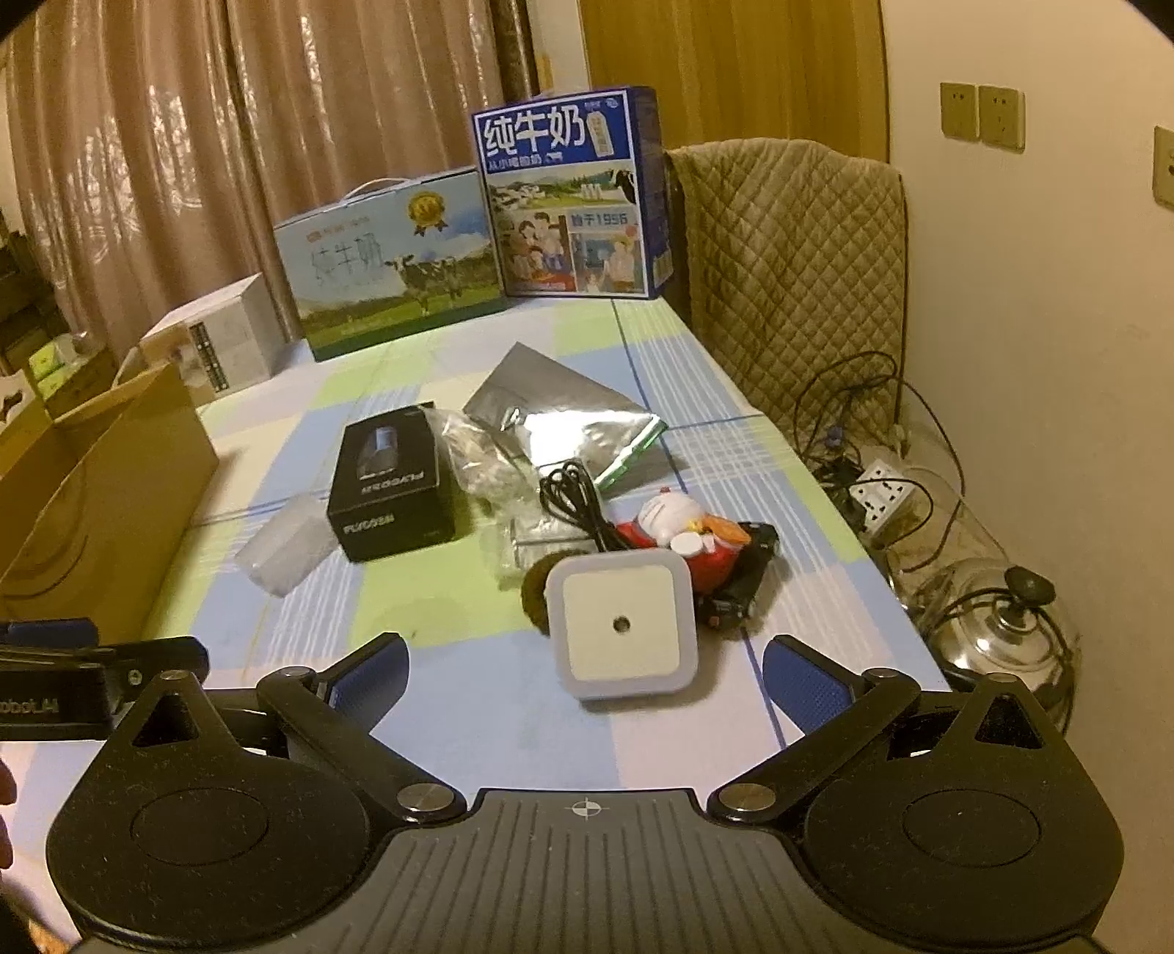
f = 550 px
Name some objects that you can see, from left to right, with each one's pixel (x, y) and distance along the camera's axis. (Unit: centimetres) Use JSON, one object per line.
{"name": "white box", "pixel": [227, 340], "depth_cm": 60.5}
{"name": "clear plastic container", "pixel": [299, 537], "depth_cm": 38.5}
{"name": "black box", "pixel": [390, 492], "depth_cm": 33.6}
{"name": "blue milk carton box", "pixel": [401, 258], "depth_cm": 61.7}
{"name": "silver foil bag", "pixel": [543, 411], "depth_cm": 39.0}
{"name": "black cable", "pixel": [568, 493], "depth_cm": 30.7}
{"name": "blue milk carton box", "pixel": [575, 184], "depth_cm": 59.3}
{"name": "white square box", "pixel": [623, 624], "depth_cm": 24.0}
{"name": "red and white figurine", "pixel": [710, 545], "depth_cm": 26.7}
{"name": "white power strip", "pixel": [881, 499], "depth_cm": 68.6}

